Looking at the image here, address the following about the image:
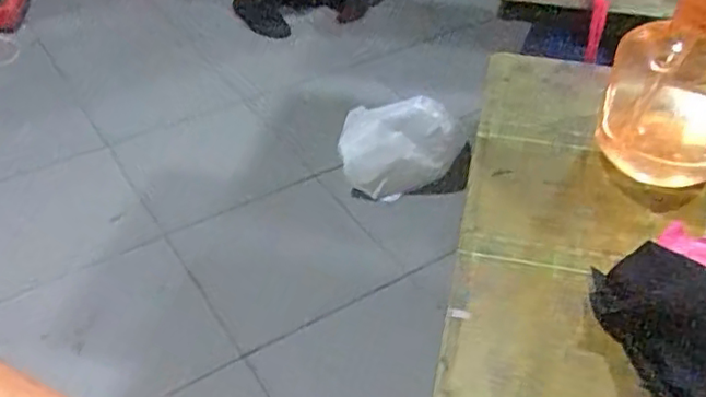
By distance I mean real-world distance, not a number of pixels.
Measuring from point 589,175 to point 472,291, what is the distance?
118 mm

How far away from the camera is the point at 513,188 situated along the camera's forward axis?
1.300ft

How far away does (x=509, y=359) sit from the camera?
31.1cm

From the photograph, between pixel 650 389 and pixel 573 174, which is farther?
pixel 573 174

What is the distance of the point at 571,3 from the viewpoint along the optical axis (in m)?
0.575

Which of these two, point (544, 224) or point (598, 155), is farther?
point (598, 155)

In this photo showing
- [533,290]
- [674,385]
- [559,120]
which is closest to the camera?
[674,385]

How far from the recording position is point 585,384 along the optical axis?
0.302 m

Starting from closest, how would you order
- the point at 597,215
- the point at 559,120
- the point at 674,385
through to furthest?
1. the point at 674,385
2. the point at 597,215
3. the point at 559,120

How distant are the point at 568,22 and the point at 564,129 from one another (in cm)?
18.7

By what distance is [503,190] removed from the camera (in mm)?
393

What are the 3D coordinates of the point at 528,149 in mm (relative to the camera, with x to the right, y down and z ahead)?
(106, -30, 424)

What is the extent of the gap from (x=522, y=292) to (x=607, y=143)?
0.120 meters

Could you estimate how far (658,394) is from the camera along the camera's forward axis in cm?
29.7

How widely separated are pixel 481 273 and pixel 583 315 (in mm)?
52

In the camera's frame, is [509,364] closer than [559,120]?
Yes

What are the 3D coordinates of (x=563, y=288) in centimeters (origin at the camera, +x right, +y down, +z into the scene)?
(10.3, 4.4, 34.2)

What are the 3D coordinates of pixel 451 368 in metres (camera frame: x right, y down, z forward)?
(0.043, 0.074, 0.307)

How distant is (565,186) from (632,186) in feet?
0.126

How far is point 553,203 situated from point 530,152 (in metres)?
0.046

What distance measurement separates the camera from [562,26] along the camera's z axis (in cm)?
59.4

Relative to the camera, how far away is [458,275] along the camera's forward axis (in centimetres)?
35.0

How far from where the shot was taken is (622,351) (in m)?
0.311
